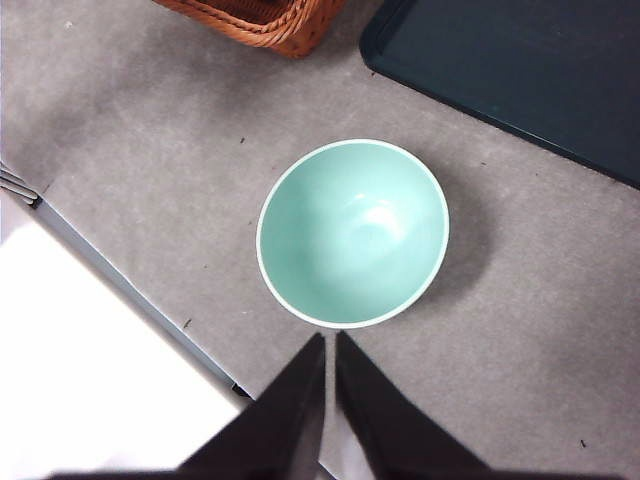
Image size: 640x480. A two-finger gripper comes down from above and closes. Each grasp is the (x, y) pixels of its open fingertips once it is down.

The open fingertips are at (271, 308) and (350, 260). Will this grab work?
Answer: Yes

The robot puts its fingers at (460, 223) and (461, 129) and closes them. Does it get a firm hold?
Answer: No

